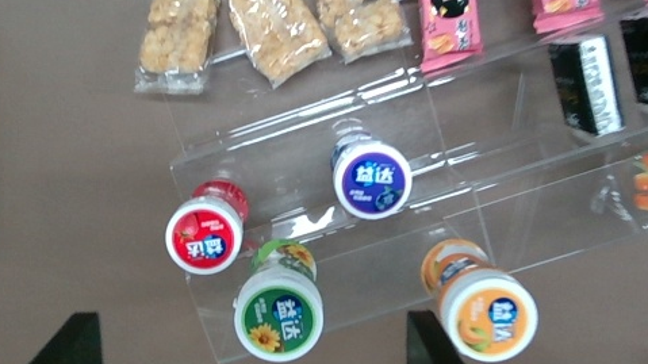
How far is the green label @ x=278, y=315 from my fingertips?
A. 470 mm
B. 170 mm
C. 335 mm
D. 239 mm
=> B
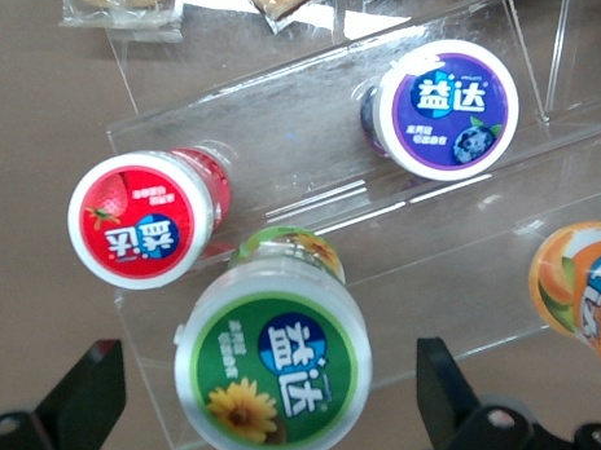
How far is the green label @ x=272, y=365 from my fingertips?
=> 22 mm.
